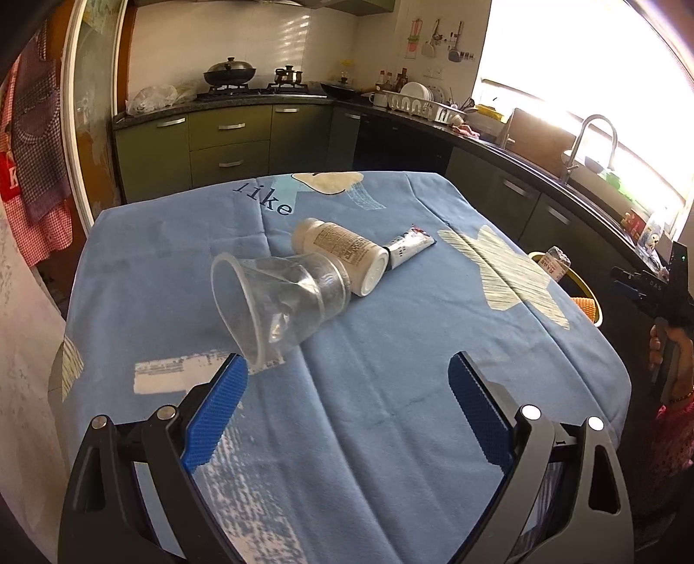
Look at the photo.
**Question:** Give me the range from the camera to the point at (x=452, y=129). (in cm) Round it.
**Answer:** ~101 cm

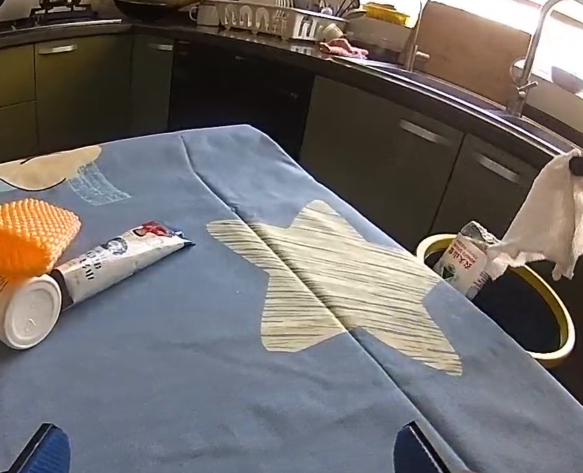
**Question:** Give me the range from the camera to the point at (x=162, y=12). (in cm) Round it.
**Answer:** ~155 cm

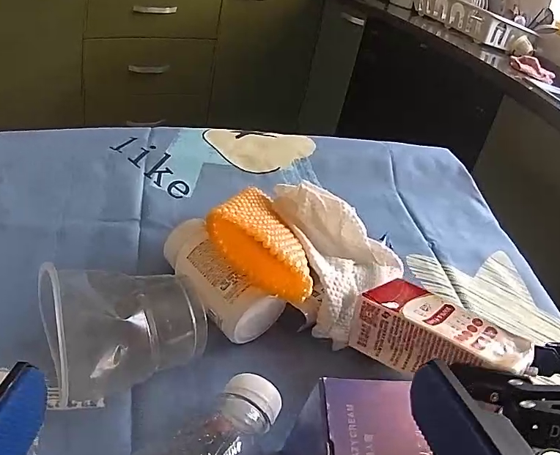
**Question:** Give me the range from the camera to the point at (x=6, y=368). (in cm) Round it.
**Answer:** ~22 cm

